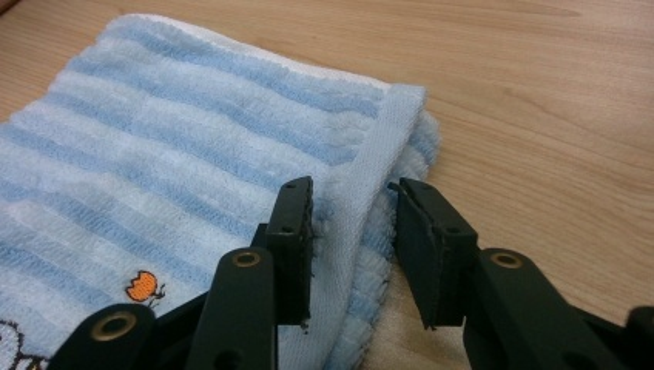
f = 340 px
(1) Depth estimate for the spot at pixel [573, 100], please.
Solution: About 129 millimeters.
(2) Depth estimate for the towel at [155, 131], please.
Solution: About 121 millimeters.
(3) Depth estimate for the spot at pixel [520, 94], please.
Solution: About 133 millimeters.
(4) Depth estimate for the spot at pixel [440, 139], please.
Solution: About 124 millimeters.
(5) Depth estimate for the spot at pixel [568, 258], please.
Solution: About 101 millimeters.
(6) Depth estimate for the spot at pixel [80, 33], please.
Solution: About 180 millimeters.
